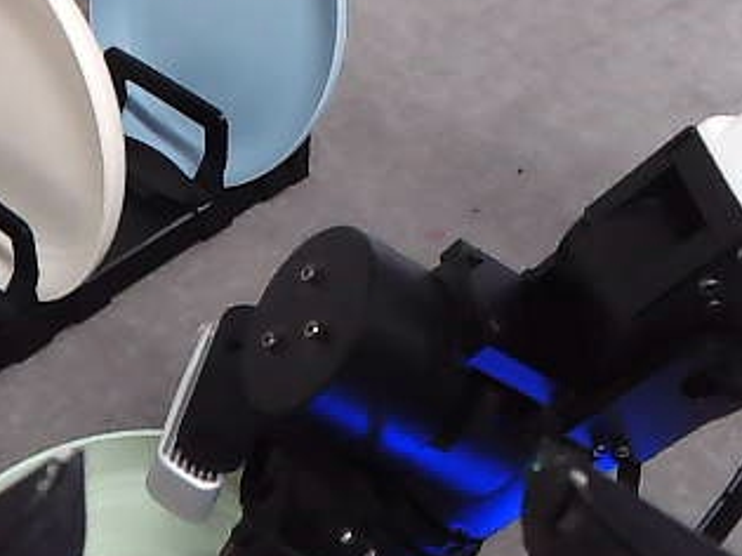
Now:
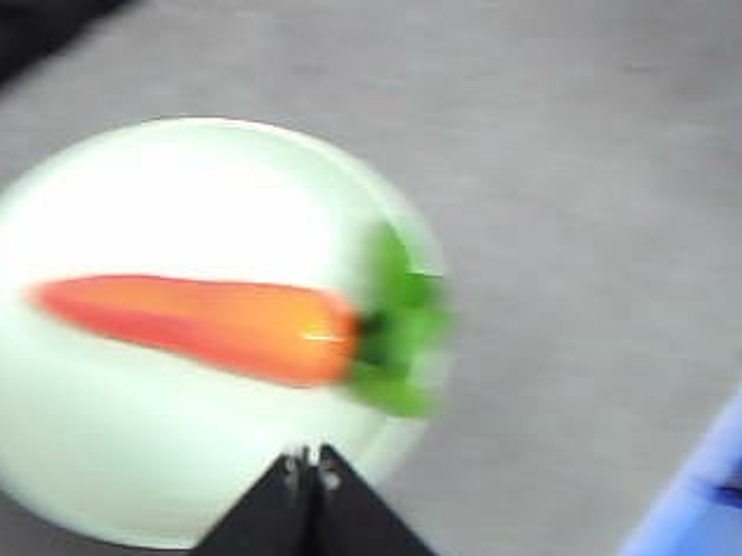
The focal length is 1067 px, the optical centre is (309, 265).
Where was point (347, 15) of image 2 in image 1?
hidden
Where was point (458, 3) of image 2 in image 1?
hidden
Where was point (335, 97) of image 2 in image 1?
hidden
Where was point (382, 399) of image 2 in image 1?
out of view
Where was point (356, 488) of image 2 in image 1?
on the gripper
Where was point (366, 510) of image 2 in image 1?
on the gripper
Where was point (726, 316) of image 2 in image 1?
out of view
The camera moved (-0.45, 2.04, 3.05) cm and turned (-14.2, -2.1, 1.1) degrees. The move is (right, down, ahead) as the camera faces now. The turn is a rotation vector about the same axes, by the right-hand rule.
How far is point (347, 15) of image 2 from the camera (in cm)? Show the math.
Match in image 1: hidden, so can't triangulate
Estimated depth ≈ 57.4 cm
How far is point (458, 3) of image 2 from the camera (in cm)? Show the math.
Match in image 1: hidden, so can't triangulate
Estimated depth ≈ 57.5 cm
